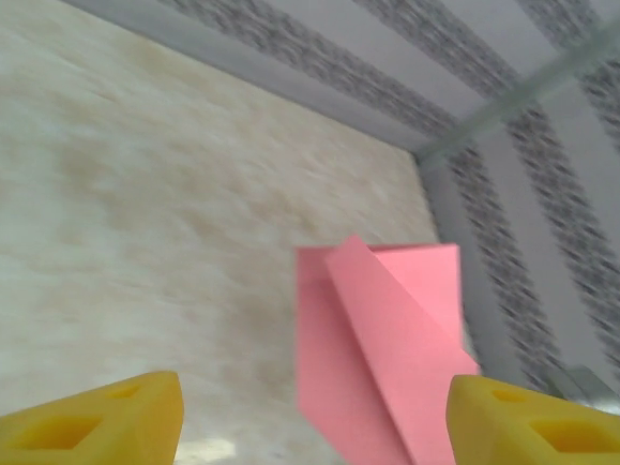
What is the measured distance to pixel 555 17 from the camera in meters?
0.634

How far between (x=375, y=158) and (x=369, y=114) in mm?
79

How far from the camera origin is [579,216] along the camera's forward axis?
67.7cm

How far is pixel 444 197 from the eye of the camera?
85.9 cm

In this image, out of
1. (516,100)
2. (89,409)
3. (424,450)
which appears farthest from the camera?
(516,100)

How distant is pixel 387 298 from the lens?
20.5 centimetres

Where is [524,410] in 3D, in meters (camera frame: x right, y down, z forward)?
(0.037, 0.031, 0.071)

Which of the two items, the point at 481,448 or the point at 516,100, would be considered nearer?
the point at 481,448

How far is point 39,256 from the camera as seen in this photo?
0.338 m

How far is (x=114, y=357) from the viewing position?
0.343 metres

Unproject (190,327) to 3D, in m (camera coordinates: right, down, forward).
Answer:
(-0.114, 0.090, 0.398)

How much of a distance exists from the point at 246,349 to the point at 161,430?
35.7cm

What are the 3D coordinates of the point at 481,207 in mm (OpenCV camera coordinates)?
(327, -48, 801)

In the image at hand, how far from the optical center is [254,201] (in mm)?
522

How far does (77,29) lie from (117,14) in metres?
0.064

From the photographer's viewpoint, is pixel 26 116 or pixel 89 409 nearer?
pixel 89 409

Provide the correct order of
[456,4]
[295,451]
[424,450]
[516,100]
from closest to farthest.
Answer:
[424,450] < [295,451] < [456,4] < [516,100]

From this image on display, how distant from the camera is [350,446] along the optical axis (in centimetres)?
23.4

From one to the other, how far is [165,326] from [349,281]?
240 millimetres

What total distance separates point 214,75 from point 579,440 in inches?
23.05

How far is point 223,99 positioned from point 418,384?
1.529 feet

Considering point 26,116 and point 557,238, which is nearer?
point 26,116

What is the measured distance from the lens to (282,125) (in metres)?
0.623
